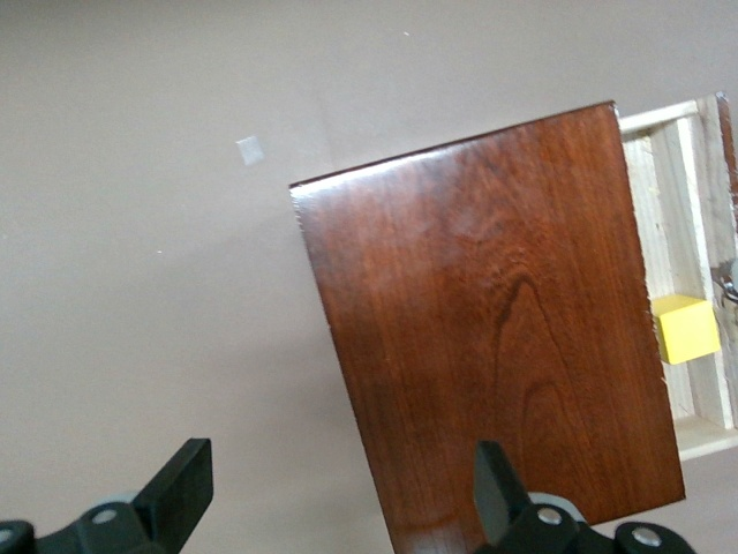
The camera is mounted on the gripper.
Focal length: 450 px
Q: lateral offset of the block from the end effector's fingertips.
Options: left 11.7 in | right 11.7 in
right 11.7 in
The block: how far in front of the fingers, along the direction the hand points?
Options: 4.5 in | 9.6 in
9.6 in
